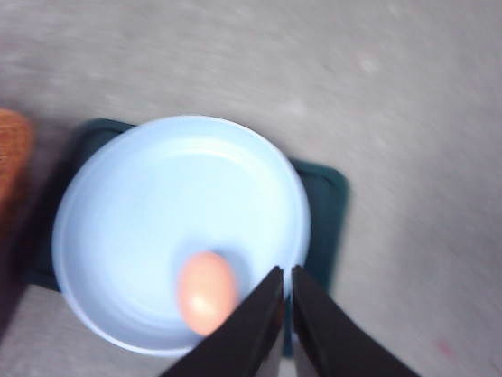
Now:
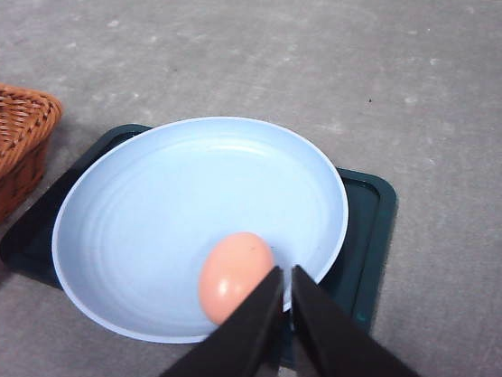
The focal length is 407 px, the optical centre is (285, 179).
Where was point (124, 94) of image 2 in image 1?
[83, 74]
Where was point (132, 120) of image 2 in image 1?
[97, 111]
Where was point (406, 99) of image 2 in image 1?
[363, 65]
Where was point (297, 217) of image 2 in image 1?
[262, 217]
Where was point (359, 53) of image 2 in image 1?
[319, 1]
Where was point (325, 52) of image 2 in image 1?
[283, 1]
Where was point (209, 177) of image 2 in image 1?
[181, 178]
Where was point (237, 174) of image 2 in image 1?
[205, 174]
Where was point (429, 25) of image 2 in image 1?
out of view
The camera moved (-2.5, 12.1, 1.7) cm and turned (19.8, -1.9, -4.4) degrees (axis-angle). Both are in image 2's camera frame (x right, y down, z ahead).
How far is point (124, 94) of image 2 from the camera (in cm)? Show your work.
In image 1: (83, 74)
Lens distortion: small
Corrected for the turn = (83, 74) rotated by (-19.8, 1.9, 4.4) degrees = (109, 203)
Parallax in y = 203 - 94 = 109 px
Pixels from centre = 203 - 179 = 24 px
Depth = (focal length · move down - pixels from centre · move ahead) / parallax = (407 · 12.1 - 24 · 1.7) / 109 = (4924.7 - 40.8) / 109 = 4883.9 / 109 = 44.8 cm
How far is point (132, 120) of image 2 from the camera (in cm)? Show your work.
In image 1: (97, 111)
Lens distortion: small
Corrected for the turn = (97, 111) rotated by (-19.8, 1.9, 4.4) degrees = (114, 239)
Parallax in y = 239 - 120 = 119 px
Pixels from centre = 239 - 179 = 60 px
Depth = (focal length · move down - pixels from centre · move ahead) / parallax = (407 · 12.1 - 60 · 1.7) / 119 = (4924.7 - 102) / 119 = 4822.7 / 119 = 40.5 cm
